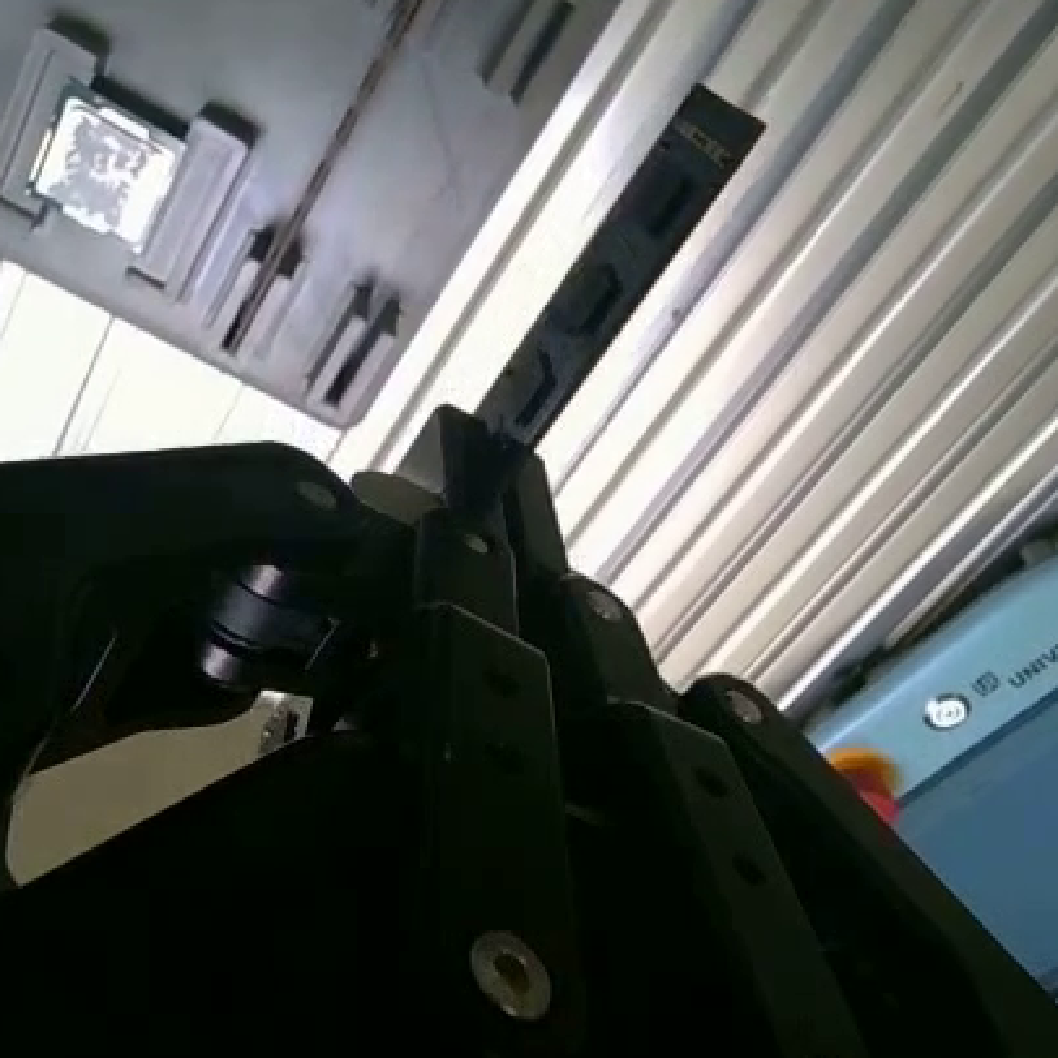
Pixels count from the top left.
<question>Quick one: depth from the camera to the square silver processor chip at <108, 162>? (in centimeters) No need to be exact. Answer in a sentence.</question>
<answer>The z-distance from the camera to the square silver processor chip at <108, 162> is 30 centimeters.</answer>
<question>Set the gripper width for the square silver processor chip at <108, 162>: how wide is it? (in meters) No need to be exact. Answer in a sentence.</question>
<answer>The square silver processor chip at <108, 162> is roughly 0.04 meters across.</answer>
